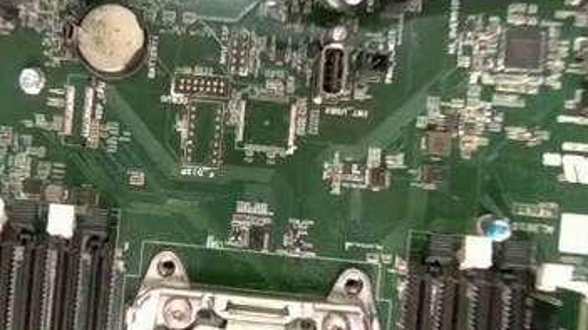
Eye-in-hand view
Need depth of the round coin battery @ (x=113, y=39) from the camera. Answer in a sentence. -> The round coin battery @ (x=113, y=39) is at a depth of 19.5 cm.
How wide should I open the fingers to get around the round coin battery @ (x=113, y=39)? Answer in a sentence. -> The round coin battery @ (x=113, y=39) is roughly 2.0 cm across.
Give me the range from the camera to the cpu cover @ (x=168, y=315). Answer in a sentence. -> The range from the camera to the cpu cover @ (x=168, y=315) is 19.3 cm.
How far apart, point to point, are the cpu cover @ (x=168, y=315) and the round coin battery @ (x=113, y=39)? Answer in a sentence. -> The segment joining the cpu cover @ (x=168, y=315) and the round coin battery @ (x=113, y=39) has a length of 8.3 cm.
